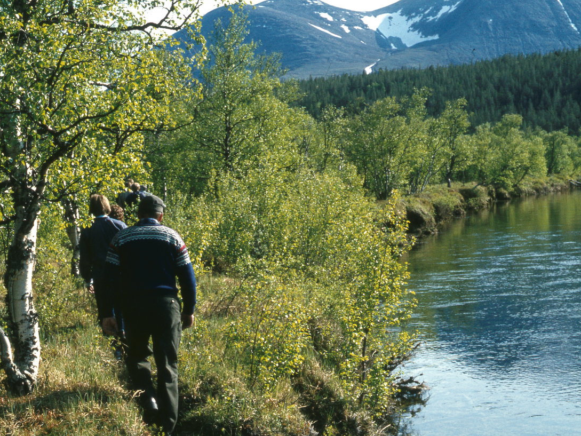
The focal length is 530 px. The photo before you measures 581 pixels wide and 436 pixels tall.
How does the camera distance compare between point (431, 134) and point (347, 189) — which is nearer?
point (347, 189)

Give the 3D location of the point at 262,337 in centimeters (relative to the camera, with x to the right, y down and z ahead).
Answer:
(-43, 184, 820)

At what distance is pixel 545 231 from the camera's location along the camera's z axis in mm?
34943

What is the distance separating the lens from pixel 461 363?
46.0 feet

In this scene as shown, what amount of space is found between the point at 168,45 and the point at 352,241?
7.76 m

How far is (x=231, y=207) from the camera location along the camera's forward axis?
16359mm

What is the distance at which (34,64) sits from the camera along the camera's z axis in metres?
6.45

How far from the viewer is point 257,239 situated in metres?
16.3

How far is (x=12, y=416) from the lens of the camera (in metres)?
5.61

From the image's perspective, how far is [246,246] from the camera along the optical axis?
15.2m

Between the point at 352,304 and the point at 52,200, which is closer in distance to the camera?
the point at 52,200

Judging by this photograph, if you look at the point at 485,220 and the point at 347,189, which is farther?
the point at 485,220

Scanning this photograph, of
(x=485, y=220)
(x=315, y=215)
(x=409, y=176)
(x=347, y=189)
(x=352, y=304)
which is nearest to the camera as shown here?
(x=352, y=304)

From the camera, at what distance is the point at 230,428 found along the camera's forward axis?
7341 mm

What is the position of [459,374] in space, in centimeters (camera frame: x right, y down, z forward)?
(419, 390, 1326)

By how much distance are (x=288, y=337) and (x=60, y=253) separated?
14.4 ft

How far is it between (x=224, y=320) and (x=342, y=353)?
8.02 feet

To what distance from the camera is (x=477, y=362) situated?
14.0 metres

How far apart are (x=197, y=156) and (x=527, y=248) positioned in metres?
18.8

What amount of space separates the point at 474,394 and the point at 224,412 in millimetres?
7139

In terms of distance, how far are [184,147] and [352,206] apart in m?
11.4

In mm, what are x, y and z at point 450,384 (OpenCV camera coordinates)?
(3818, 3973, 12722)

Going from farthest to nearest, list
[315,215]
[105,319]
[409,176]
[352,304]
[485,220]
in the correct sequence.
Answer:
1. [409,176]
2. [485,220]
3. [315,215]
4. [352,304]
5. [105,319]
